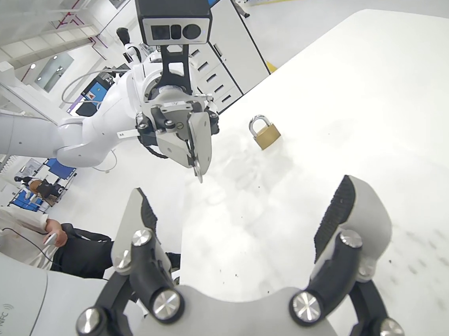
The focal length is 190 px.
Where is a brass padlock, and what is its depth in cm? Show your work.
Pixel: (269, 134)
Edge pixels: (253, 137), (272, 123)
Apparent size = sqrt((272 - 253)^2 + (137 - 123)^2) = 24 px
Real size: about 4.1 cm
Depth = focal length * real size / apparent size = 190 * 4.1 / 24 = 32.5 cm
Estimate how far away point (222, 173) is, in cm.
40.4
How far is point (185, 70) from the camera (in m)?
0.245
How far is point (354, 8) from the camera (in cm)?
204.4
